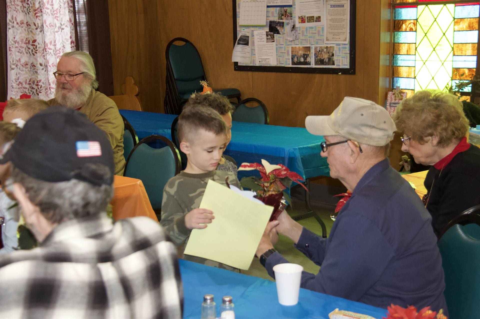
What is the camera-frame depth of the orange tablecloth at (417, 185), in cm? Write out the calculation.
Edge pixels: (421, 171), (421, 198)
Real size parallel to the image plane ≈ 15.4 cm
Size in the image = 198 - 171 = 27 px
Focal length ≈ 500 px
Depth = focal length * real size / size in the image = 500 * 15.4 / 27 = 285.2 cm
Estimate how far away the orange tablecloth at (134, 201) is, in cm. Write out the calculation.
Edge pixels: (112, 215), (156, 215)
Real size parallel to the image plane ≈ 24.2 cm
Size in the image = 156 - 112 = 44 px
Depth = focal length * real size / size in the image = 500 * 24.2 / 44 = 275.0 cm
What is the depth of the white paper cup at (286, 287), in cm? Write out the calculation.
Edge pixels: (288, 263), (288, 306)
Real size parallel to the image plane ≈ 11.8 cm
Size in the image = 306 - 263 = 43 px
Depth = focal length * real size / size in the image = 500 * 11.8 / 43 = 137.2 cm
